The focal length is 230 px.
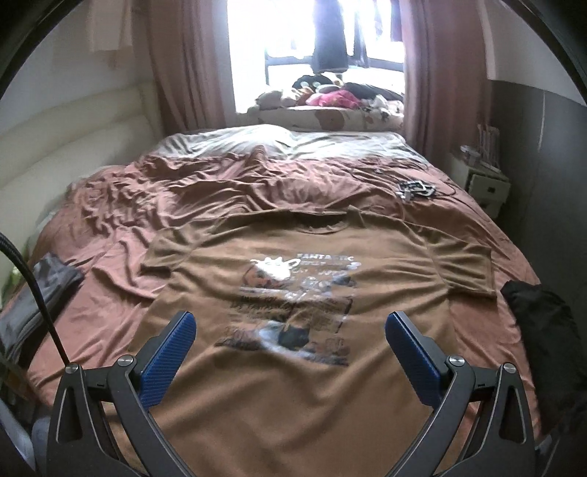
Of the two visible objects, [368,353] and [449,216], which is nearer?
[368,353]

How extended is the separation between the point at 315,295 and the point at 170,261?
347 mm

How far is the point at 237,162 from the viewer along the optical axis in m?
0.959

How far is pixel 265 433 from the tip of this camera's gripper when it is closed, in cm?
21.3

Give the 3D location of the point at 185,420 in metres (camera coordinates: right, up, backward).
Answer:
(-0.139, -0.226, -0.227)

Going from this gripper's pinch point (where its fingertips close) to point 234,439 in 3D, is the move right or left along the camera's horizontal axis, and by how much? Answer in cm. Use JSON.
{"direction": "left", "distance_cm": 7.0}

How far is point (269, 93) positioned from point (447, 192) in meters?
1.364

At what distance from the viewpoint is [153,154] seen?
3.432 feet

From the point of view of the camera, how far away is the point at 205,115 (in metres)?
1.367

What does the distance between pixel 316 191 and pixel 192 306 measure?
501 millimetres

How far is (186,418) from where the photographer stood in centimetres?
23.0

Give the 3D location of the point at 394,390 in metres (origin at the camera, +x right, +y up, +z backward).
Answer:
(0.143, -0.191, -0.254)

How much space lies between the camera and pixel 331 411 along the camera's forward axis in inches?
9.62

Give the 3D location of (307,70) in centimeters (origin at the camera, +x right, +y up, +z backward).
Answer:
(17.0, 172.1, -176.5)

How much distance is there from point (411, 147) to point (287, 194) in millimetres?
1192

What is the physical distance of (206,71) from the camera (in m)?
1.168

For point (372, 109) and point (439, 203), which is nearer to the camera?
point (439, 203)

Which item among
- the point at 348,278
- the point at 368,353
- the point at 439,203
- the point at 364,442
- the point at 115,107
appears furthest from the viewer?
the point at 115,107

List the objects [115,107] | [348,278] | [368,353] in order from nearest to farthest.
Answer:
[368,353]
[348,278]
[115,107]

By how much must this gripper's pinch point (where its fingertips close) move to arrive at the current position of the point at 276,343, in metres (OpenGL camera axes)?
(-0.022, -0.102, -0.201)

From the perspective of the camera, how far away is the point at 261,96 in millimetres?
1401

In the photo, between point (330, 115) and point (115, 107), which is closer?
point (115, 107)

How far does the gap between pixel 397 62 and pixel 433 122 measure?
97.3 cm

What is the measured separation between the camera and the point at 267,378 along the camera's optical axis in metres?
0.286

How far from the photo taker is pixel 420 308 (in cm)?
35.7

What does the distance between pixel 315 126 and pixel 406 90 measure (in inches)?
28.63

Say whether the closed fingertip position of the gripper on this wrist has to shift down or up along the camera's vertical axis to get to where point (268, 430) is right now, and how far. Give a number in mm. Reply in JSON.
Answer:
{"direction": "down", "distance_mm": 186}
